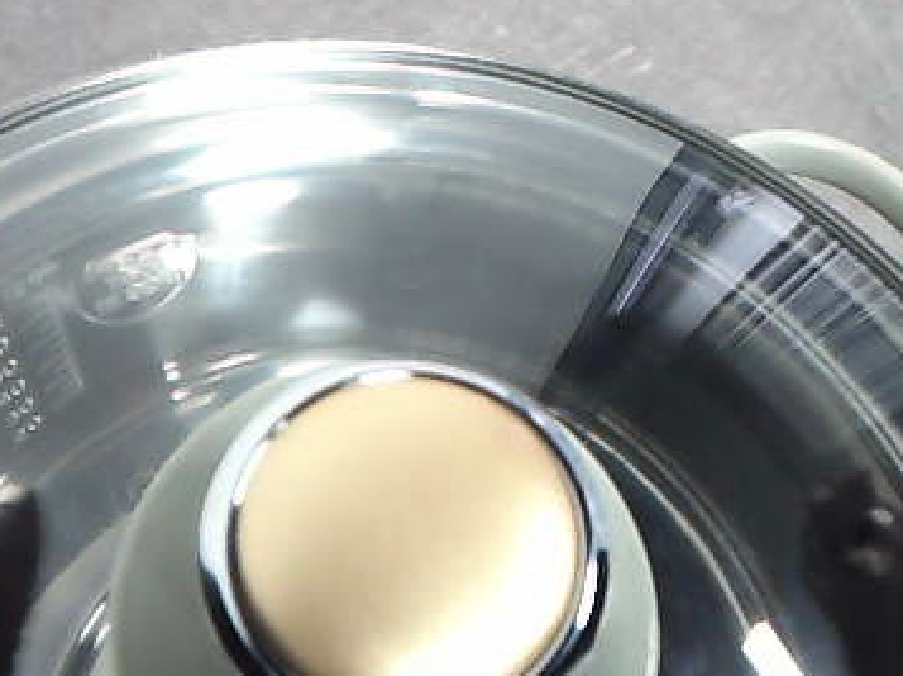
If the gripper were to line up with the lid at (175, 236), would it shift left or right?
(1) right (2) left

2

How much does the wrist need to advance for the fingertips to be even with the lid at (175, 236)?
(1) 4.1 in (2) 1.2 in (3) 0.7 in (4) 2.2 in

1

